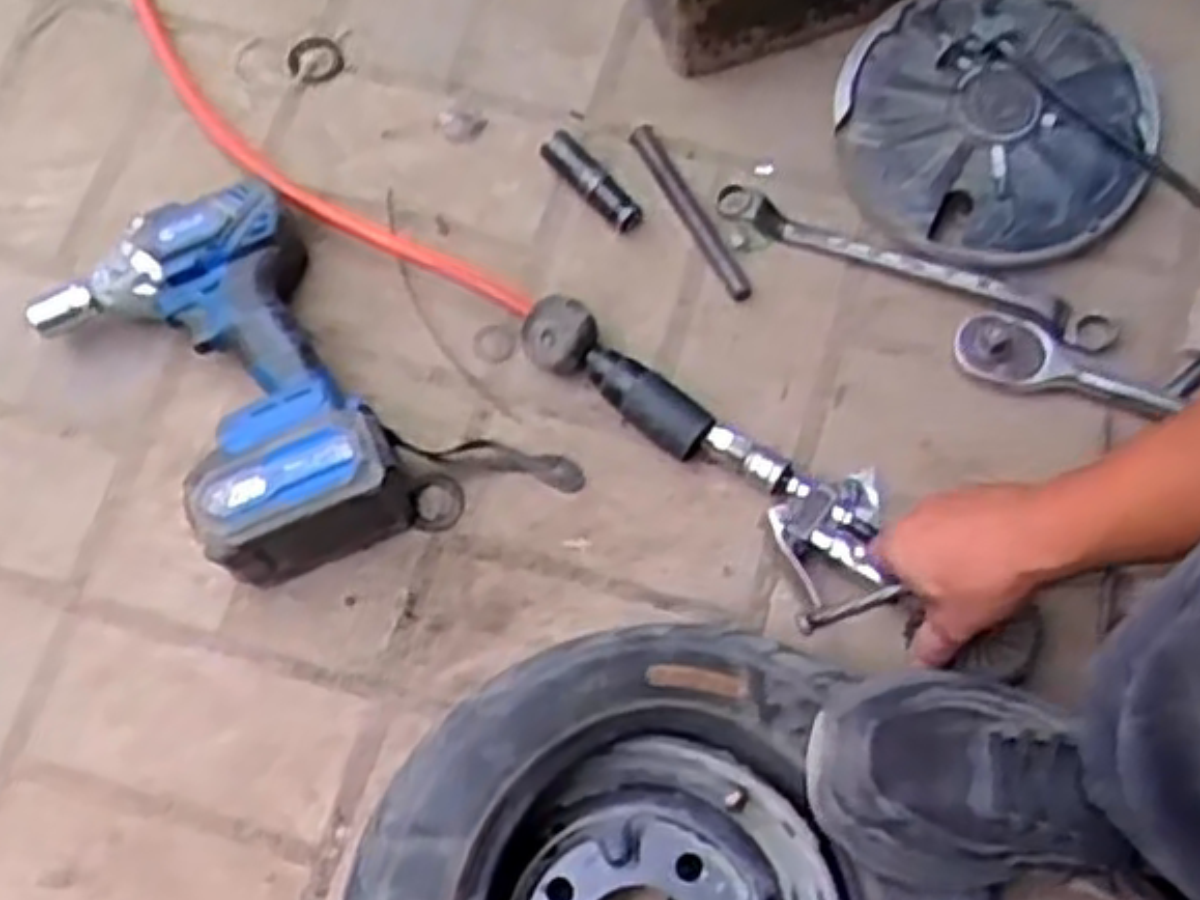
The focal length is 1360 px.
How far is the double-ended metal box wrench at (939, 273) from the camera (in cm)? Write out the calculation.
Edge pixels: (716, 197), (1118, 341)
Physical size across the line of sight ≈ 26.6 cm
Size in pixels = sqrt((1118 - 716)^2 + (341 - 197)^2) = 427 px
Depth = focal length * physical size / size in pixels = 1360 * 26.6 / 427 = 84.7 cm
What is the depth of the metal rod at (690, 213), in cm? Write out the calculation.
Edge pixels: (637, 127), (747, 299)
Physical size across the line of sight ≈ 13.1 cm
Size in pixels = sqrt((747 - 637)^2 + (299 - 127)^2) = 204 px
Depth = focal length * physical size / size in pixels = 1360 * 13.1 / 204 = 87.3 cm
